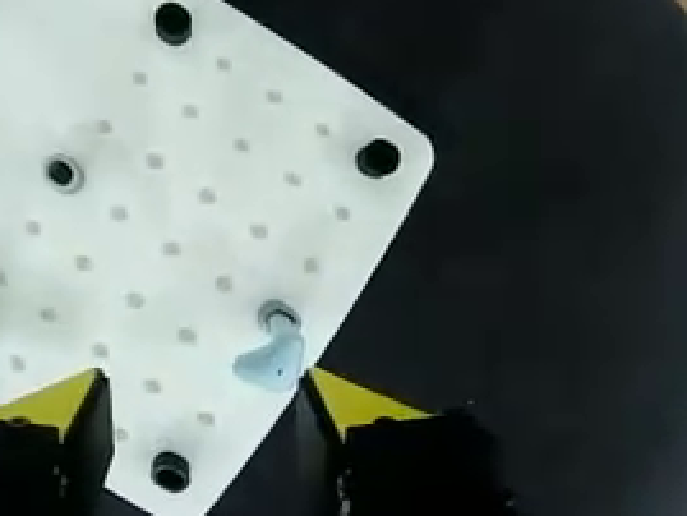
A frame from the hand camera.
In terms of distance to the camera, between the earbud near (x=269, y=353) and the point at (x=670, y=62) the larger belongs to the point at (x=670, y=62).
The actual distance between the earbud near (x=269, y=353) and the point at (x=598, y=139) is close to 17.3 centimeters.
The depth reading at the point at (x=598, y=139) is 22.0 centimeters.
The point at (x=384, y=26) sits 19.0 centimeters from the camera.
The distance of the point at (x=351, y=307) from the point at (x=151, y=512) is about 9.8 centimeters.
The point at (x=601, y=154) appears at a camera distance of 22.0 centimeters.
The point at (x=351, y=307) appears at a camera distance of 18.5 centimeters.
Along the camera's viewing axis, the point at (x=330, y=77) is 17.7 centimeters out.
